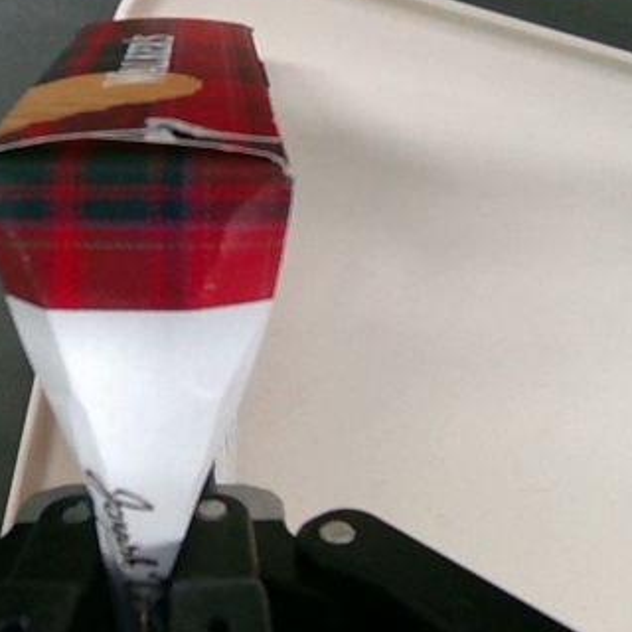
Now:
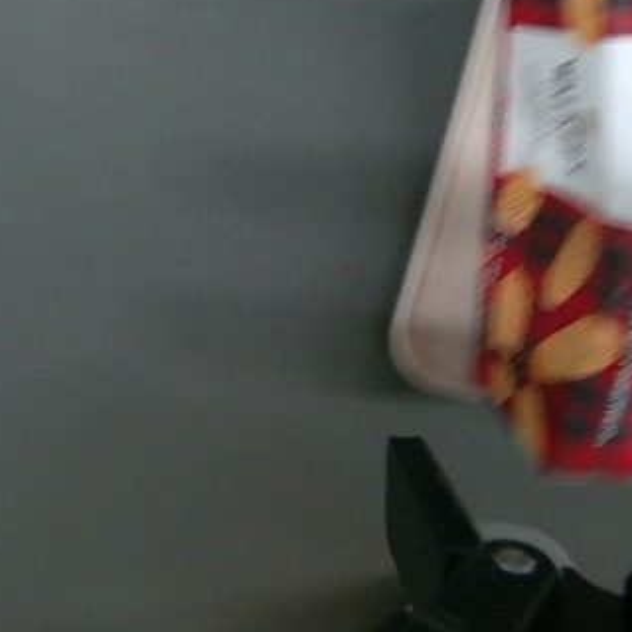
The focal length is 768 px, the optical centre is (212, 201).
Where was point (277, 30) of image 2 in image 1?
out of view
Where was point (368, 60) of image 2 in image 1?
out of view
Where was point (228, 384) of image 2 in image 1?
out of view
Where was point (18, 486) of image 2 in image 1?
out of view
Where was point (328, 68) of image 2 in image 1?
out of view
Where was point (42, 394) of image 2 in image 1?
out of view
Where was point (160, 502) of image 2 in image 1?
out of view
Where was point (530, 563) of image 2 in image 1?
on the gripper
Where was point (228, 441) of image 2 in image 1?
out of view
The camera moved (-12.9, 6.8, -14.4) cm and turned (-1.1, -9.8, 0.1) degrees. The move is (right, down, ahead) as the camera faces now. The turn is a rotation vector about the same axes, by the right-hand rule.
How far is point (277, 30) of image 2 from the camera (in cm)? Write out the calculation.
In image 1: out of view, so can't triangulate
Depth by eye ≈ 38.3 cm
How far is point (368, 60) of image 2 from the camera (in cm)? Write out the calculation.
In image 1: out of view, so can't triangulate
Depth by eye ≈ 38.6 cm
